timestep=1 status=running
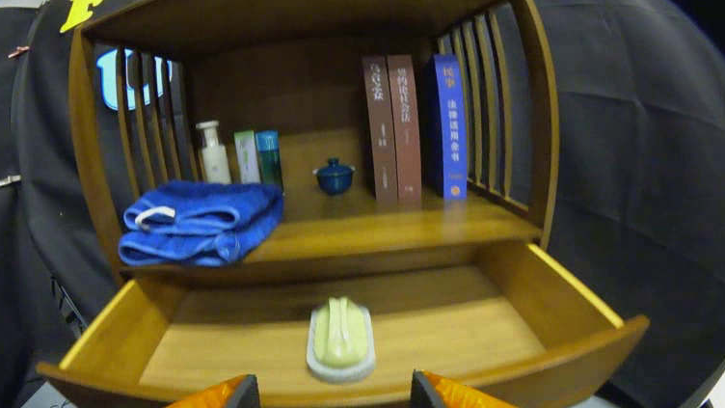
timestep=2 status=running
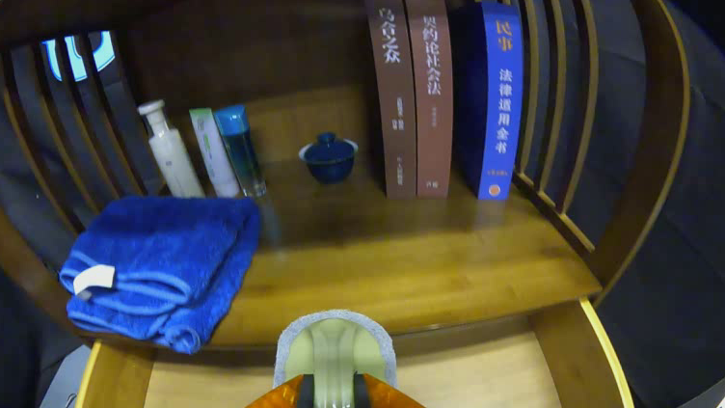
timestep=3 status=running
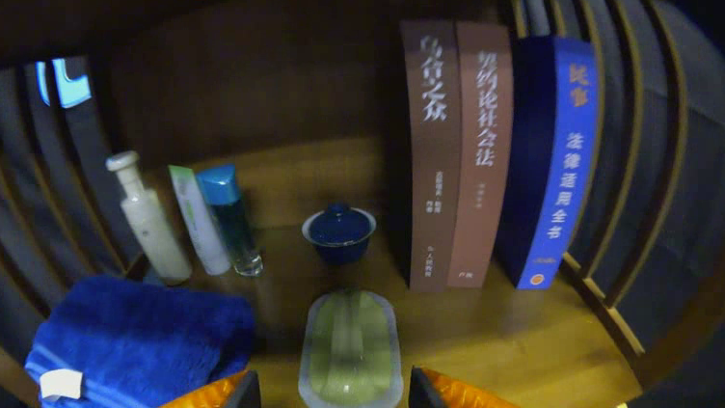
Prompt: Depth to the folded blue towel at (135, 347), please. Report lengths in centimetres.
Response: 15.8 centimeters

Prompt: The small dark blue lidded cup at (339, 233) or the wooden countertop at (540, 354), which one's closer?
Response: the wooden countertop

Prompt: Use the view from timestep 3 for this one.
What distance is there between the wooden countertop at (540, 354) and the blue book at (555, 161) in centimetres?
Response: 17.6 centimeters

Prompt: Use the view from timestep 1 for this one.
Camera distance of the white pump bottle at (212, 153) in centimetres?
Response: 49.4 centimeters

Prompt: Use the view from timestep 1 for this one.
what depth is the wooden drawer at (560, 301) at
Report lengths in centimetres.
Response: 27.6 centimeters

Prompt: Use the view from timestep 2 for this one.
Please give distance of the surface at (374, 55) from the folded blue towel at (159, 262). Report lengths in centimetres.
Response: 28.5 centimeters

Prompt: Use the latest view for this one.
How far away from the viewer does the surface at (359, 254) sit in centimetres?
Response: 32.3 centimeters

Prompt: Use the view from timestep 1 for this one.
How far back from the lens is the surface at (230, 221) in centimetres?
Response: 32.0 centimeters

